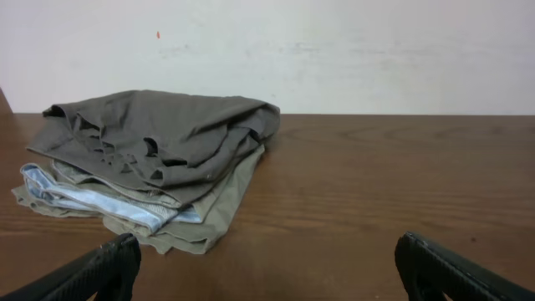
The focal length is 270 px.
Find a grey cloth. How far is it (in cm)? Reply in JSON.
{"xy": [159, 141], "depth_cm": 30.1}
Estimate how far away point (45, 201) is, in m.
0.321
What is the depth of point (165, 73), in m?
0.578
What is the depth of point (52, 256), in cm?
28.9
